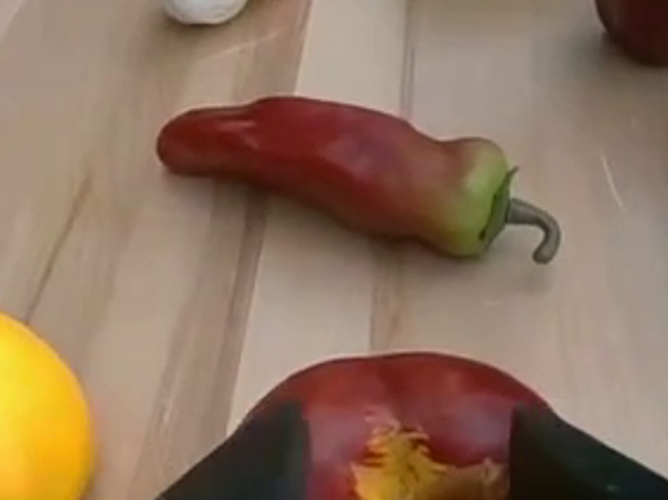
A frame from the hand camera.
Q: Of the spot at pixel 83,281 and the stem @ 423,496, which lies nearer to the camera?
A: stem @ 423,496
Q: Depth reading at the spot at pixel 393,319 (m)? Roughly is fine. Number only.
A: 0.23
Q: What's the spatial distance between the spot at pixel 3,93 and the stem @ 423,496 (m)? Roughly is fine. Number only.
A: 0.28
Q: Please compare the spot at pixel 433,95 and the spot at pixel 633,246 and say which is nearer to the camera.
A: spot at pixel 633,246
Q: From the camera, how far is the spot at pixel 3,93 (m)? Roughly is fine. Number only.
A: 0.32
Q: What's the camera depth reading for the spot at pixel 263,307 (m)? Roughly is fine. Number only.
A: 0.24
